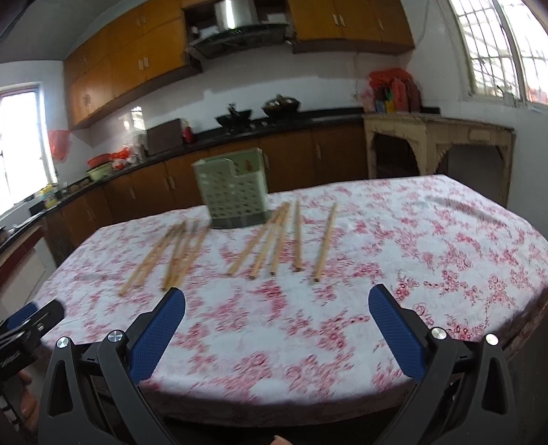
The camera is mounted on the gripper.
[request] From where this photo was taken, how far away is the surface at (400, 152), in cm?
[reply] Approximately 149.2 centimetres
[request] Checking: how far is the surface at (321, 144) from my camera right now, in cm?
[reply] Approximately 152.1 centimetres
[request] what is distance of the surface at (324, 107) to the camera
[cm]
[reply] Approximately 188.8 centimetres
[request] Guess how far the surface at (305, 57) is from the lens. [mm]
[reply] Approximately 1672 millimetres
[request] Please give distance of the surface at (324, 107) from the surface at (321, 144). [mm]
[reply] Approximately 666 millimetres
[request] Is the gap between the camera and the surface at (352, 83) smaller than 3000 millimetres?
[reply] Yes
